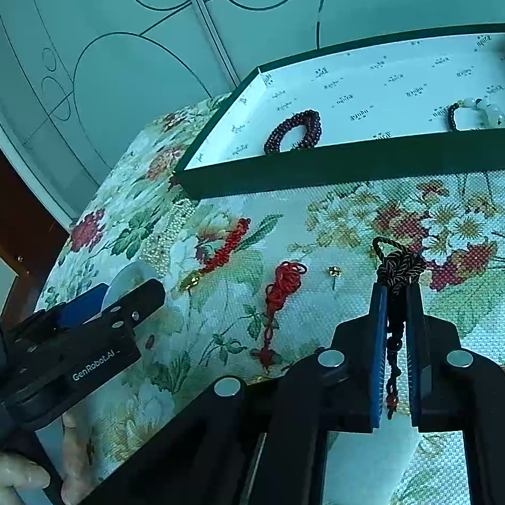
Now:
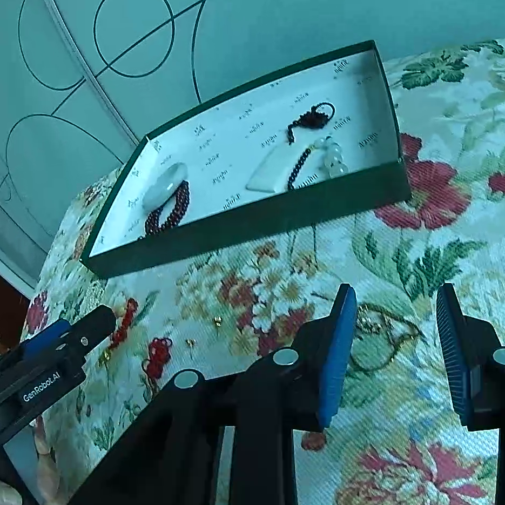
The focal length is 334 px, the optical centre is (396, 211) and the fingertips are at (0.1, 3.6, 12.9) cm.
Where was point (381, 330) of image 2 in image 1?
out of view
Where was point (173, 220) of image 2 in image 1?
[305, 144]
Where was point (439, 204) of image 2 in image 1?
out of view
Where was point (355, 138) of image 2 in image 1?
out of view
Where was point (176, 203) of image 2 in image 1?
[307, 130]
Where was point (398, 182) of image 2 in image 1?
out of view
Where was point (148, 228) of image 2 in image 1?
[269, 148]
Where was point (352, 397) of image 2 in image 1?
out of view
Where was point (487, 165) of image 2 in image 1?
out of view
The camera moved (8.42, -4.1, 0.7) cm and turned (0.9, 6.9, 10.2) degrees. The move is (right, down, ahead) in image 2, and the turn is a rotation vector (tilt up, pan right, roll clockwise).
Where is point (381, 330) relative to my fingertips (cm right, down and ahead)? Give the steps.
Match in image 1: out of view, so can't triangulate
Depth: about 16.3 cm
Right of the camera: about -0.8 cm
Down from the camera: about 6.1 cm
From the fingertips = (right, down, depth) - fingertips = (-0.8, 6.1, 16.3) - (0.1, 3.6, 12.9) = (-0.9, 2.5, 3.4) cm
Is that point where the fingertips would close? no
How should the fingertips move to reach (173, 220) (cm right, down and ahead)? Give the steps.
Match in image 1: (305, 144)
Lens distortion: too large to triangulate
Depth: about 25.1 cm
Right of the camera: about -20.1 cm
Down from the camera: about 0.8 cm
From the fingertips = (right, down, depth) - fingertips = (-20.1, 0.8, 25.1) - (0.1, 3.6, 12.9) = (-20.2, -2.8, 12.2) cm
Is that point where the fingertips would close? no
